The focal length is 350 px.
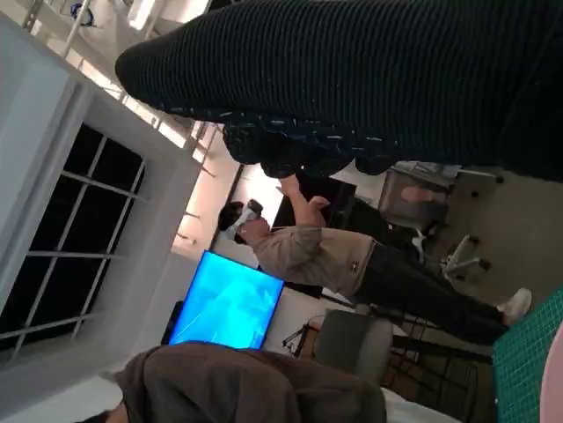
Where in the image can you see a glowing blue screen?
[230,304]

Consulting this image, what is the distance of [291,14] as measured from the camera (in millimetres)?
73

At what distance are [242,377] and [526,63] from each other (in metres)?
0.662

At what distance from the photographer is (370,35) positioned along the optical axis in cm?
6.7

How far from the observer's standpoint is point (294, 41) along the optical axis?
72 mm

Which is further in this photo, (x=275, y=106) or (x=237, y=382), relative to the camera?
(x=237, y=382)

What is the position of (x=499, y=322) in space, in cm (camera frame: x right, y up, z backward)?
(88.6, -45.3, -142.6)

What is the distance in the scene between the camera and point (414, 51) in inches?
2.53

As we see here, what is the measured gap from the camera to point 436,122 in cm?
6.6

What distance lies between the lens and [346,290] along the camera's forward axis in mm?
1407

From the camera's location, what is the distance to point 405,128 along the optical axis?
0.230 feet

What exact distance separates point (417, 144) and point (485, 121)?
0.50 inches

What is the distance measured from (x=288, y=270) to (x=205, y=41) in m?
1.382

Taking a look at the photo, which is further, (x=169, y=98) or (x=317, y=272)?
(x=317, y=272)

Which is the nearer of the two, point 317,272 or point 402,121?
point 402,121

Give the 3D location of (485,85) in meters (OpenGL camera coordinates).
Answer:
(0.035, 0.022, -0.061)

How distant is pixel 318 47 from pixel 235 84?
21 mm

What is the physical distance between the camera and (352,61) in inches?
2.72
